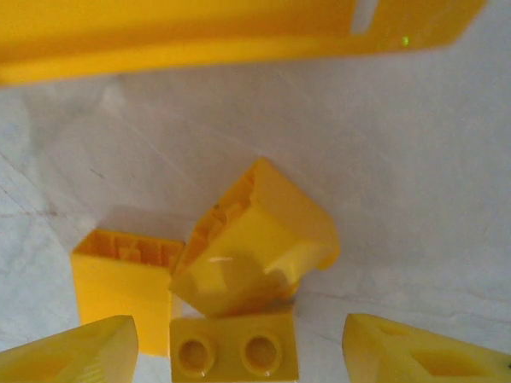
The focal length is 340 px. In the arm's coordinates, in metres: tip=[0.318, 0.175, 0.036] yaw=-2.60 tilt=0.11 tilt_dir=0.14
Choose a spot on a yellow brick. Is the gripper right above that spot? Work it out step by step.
Yellow brick: at (249, 251)
Going straight down, the gripper lands at: (238, 332)
Gap right in the picture ≈ 0.002 m
Gap up in the picture ≈ 0.031 m
Picture right, in the arm's axes = (cos(yaw), sin(yaw)) = (cos(-2.60), sin(-2.60)) = (-0.857, -0.516)
Picture up, in the arm's axes = (-sin(yaw), cos(yaw)) = (0.516, -0.857)
Move = gap right × picture right + gap up × picture up = 0.002 × (-0.857, -0.516) + 0.031 × (0.516, -0.857) = (0.014, -0.028) m
New position = tip + move = (0.318, 0.175) + (0.014, -0.028) = (0.332, 0.147) m
Distance to move = √(0.014² + (-0.028)²) = 0.031 m
Lined up (within 0.02 m)? 0.031 ≥ 0.02, so no
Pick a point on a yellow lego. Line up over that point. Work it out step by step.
Yellow lego: at (120, 269)
Going straight down, the gripper lands at: (238, 332)
Gap right in the picture ≈ -0.037 m
Gap up in the picture ≈ 0.013 m
Picture right, in the arm's axes = (cos(yaw), sin(yaw)) = (cos(-2.60), sin(-2.60)) = (-0.857, -0.516)
Picture up, in the arm's axes = (-sin(yaw), cos(yaw)) = (0.516, -0.857)
Move = gap right × picture right + gap up × picture up = -0.037 × (-0.857, -0.516) + 0.013 × (0.516, -0.857) = (0.038, 0.008) m
New position = tip + move = (0.318, 0.175) + (0.038, 0.008) = (0.356, 0.183) m
Distance to move = √(0.038² + 0.008²) = 0.039 m
Lined up already (within 0.02 m)? 0.039 ≥ 0.02, so no
